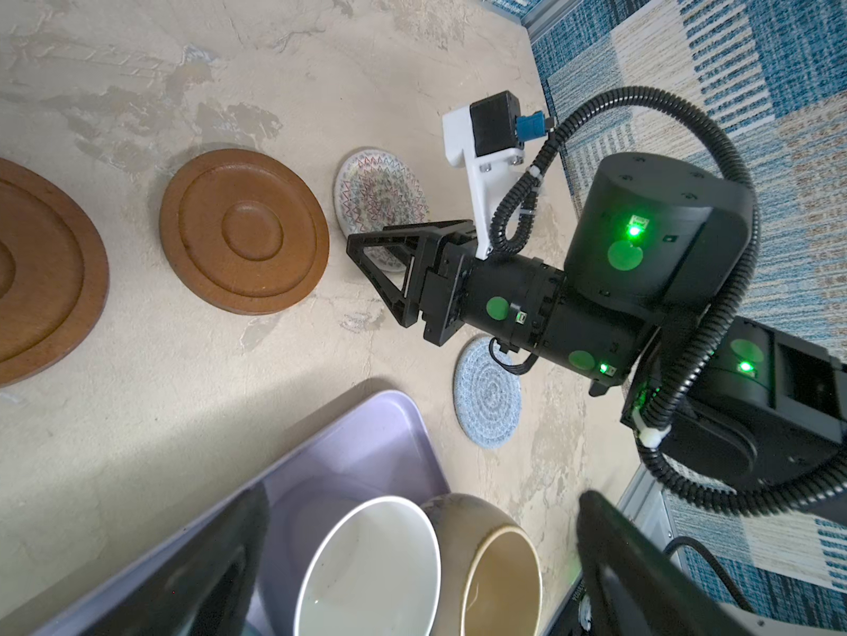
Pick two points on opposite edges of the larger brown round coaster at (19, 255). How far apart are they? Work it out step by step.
True size ≈ 9.9 cm
Edge pixels: (20, 167), (20, 378)
Size in the image = 378 - 167 = 211 px
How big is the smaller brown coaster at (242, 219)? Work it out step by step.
True size ≈ 10.9 cm
Edge pixels: (244, 150), (244, 314)
Size in the image = 314 - 150 = 164 px
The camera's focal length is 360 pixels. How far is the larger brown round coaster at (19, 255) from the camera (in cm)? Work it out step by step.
Depth = focal length · true size / size in the image = 360 · 9.9 / 211 = 16.9 cm
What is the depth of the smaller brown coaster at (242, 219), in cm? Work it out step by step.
Depth = focal length · true size / size in the image = 360 · 10.9 / 164 = 23.9 cm
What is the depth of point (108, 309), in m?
0.201
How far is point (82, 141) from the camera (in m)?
0.205
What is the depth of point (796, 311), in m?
0.465
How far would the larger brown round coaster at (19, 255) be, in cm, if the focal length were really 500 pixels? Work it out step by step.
Depth = focal length · true size / size in the image = 500 · 9.9 / 211 = 23.5 cm
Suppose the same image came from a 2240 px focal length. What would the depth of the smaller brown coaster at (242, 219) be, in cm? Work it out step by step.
Depth = focal length · true size / size in the image = 2240 · 10.9 / 164 = 148.9 cm
